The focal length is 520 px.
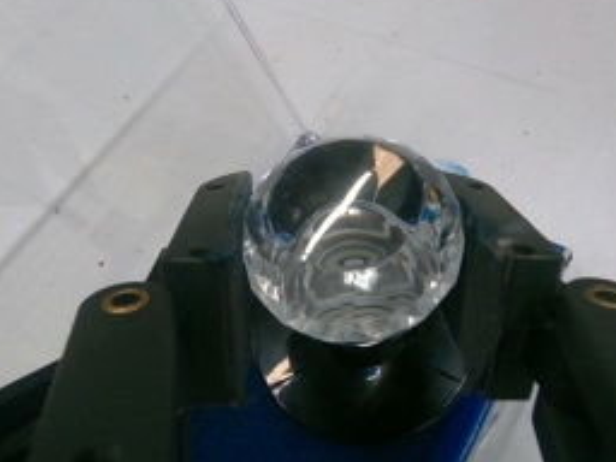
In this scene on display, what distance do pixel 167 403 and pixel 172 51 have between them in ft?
0.621

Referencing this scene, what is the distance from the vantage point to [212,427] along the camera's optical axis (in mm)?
128

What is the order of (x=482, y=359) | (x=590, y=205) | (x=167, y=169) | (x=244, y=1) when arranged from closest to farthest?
(x=482, y=359) < (x=590, y=205) < (x=167, y=169) < (x=244, y=1)

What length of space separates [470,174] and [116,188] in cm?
12.2

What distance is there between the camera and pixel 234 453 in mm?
125

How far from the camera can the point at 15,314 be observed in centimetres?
16.7

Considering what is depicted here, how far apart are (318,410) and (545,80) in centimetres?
14.8

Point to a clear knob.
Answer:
[352, 241]

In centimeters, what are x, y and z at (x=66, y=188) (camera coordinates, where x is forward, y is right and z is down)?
(19.0, -8.7, -1.5)

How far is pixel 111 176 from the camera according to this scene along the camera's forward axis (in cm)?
19.0

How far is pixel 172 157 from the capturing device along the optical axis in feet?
0.627

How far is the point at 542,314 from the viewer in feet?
0.262

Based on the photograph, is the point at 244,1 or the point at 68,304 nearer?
the point at 68,304

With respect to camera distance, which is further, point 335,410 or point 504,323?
point 335,410

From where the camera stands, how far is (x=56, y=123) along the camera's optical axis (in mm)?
207

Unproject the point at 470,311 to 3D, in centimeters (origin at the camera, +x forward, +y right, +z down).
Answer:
(9.0, 2.8, 1.4)

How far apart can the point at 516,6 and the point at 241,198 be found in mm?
165

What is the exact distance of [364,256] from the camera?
83 millimetres
